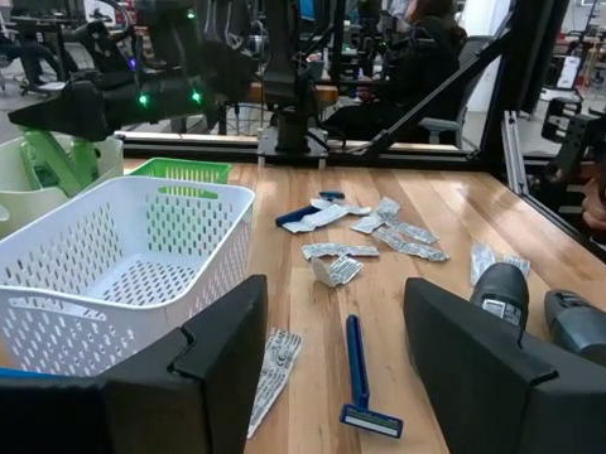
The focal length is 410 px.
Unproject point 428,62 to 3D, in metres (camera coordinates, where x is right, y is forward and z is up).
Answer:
(0.389, 1.268, 0.511)

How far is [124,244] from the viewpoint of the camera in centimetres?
41.2

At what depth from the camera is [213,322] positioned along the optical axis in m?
0.077

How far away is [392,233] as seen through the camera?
491 mm

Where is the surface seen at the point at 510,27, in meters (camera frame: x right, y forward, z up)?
(0.324, 0.636, 0.312)

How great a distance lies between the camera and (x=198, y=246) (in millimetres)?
418

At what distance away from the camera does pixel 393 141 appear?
725mm

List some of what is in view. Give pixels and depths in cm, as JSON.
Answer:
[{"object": "bench", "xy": [448, 227], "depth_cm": 50.8}, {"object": "blue razor", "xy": [361, 377], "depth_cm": 27.2}]

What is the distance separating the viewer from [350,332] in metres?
0.312

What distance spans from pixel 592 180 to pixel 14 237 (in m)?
0.504

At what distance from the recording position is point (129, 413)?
3.7 centimetres

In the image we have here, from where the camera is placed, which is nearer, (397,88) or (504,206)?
(504,206)

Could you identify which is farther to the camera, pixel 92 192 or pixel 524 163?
pixel 524 163

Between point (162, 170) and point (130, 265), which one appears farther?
point (162, 170)

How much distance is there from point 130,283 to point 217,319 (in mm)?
337

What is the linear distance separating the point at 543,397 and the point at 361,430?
214 millimetres

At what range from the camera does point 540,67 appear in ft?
2.146

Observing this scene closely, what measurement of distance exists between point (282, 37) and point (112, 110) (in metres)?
0.318
